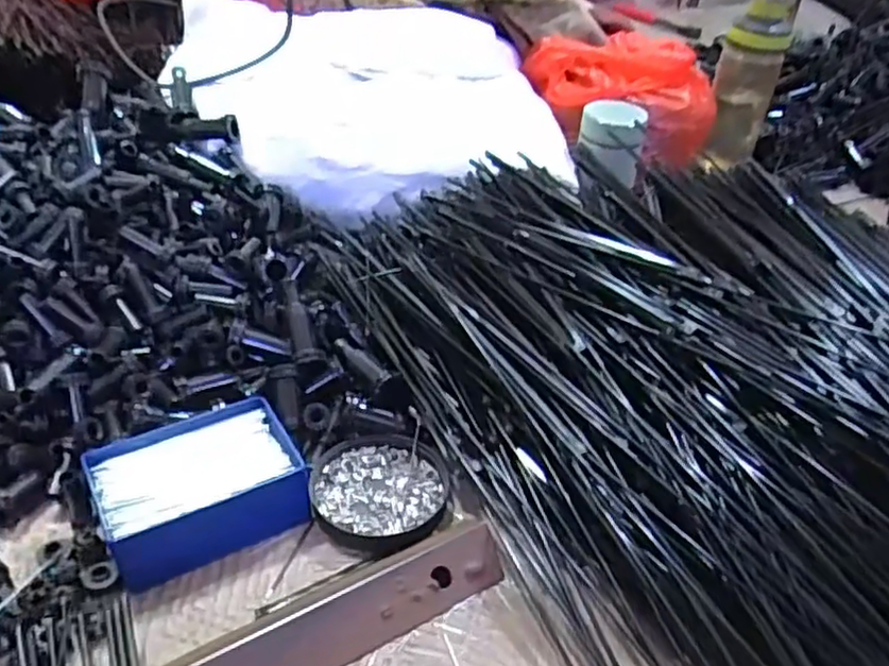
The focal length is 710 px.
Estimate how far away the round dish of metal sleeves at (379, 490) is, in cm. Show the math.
Endpoints: (309, 497), (450, 497)
Actual span ≈ 9.1 cm
Span in pixels = 450 - 309 = 141 px
Depth = focal length × actual span / span in pixels = 710 × 9.1 / 141 = 45.8 cm
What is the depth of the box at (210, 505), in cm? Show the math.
Endpoints: (99, 529), (301, 455)
Actual span ≈ 13.0 cm
Span in pixels = √((301 - 99)² + (529 - 455)²) = 215 px
Depth = focal length × actual span / span in pixels = 710 × 13.0 / 215 = 42.9 cm
